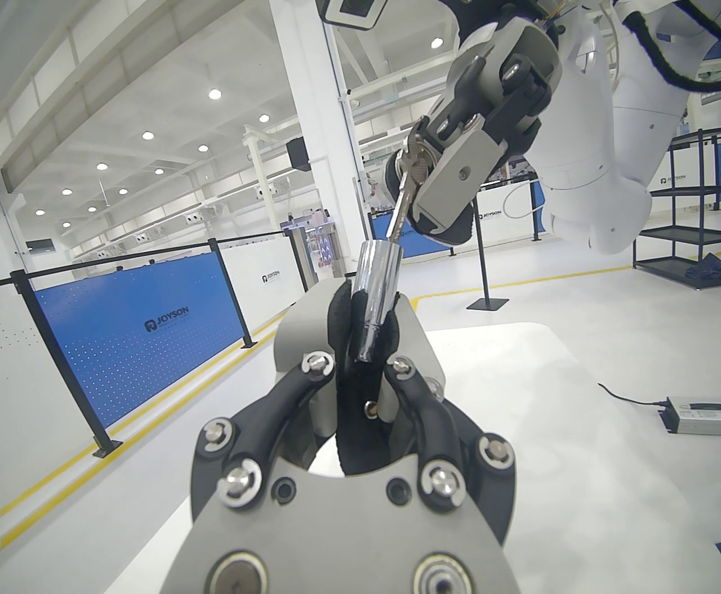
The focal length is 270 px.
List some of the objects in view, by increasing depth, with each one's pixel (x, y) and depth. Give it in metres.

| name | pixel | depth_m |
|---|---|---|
| blue barrier panel | [127, 336] | 1.841 |
| black stanchion post | [487, 304] | 2.364 |
| black stanchion post | [248, 342] | 2.911 |
| white barrier panel | [265, 277] | 3.349 |
| white barrier panel | [497, 228] | 4.761 |
| black speaker | [296, 148] | 5.037 |
| blue barrier panel | [413, 243] | 5.254 |

